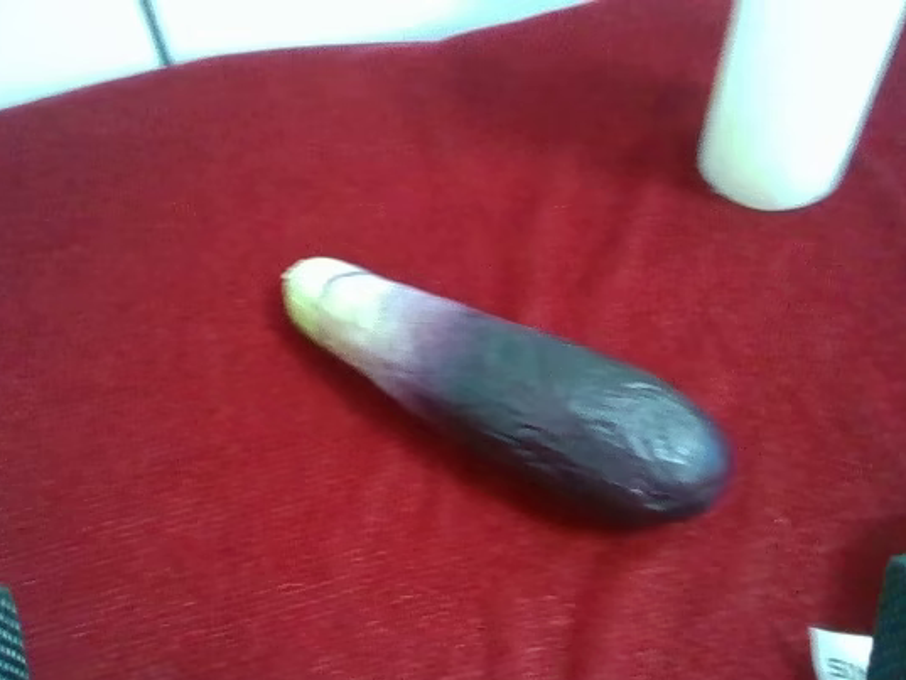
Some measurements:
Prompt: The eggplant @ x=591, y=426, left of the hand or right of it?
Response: right

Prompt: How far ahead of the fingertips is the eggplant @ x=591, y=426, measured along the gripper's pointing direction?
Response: 15.7 centimeters

